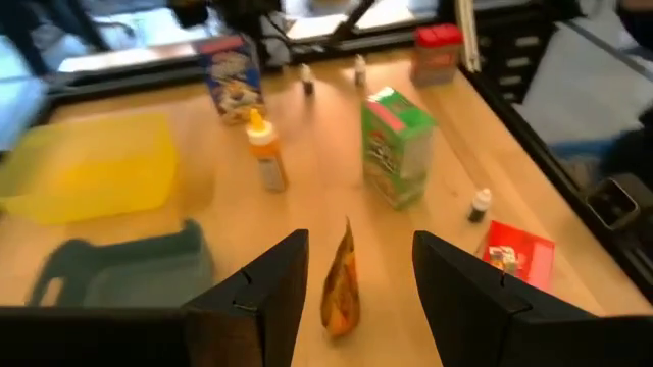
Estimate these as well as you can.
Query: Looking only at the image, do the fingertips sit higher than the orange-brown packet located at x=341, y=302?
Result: yes
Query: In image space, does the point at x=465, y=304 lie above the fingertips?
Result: no
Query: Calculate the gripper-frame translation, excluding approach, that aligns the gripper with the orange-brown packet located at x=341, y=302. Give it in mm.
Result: left: 1, down: 122
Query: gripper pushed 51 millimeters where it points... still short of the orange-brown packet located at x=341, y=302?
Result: yes
